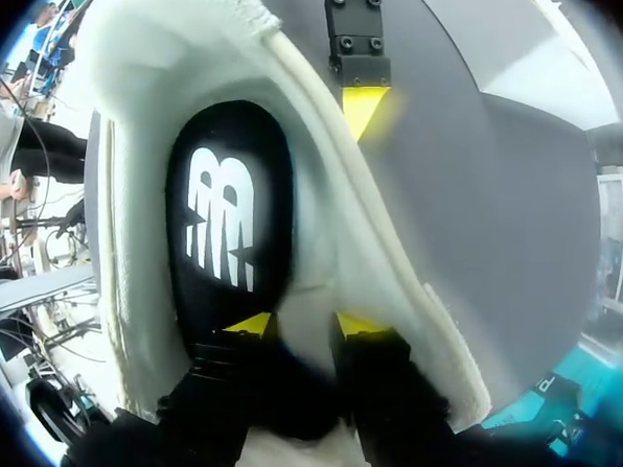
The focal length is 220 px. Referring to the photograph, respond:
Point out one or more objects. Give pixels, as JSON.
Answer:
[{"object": "black insole", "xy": [230, 217]}]

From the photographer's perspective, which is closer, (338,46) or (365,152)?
(338,46)

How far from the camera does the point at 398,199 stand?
0.396ft

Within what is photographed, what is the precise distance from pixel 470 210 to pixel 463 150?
1.58 inches

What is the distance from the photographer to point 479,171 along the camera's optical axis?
115 millimetres

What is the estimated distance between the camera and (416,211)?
12.1cm

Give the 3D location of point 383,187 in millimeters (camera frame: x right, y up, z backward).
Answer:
(41, 26, -121)

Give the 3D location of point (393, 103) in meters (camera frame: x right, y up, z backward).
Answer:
(0.052, 0.081, -0.115)

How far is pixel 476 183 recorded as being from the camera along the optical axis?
116 mm

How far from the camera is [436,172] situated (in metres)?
0.118

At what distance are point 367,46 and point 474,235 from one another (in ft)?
0.422

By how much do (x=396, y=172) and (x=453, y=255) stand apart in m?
0.065

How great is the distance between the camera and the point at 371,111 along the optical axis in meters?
0.081

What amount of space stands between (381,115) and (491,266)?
131mm

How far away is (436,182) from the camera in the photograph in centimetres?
11.8

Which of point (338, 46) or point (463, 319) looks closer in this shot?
point (338, 46)

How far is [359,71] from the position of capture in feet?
0.214
